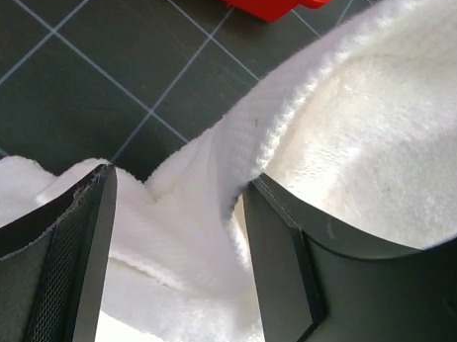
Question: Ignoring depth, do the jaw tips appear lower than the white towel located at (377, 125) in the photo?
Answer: Yes.

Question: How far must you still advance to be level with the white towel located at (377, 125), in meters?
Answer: 0.020 m.

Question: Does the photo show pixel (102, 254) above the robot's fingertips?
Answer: No.

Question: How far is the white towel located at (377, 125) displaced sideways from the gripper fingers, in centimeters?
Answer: Right 8.0 cm.

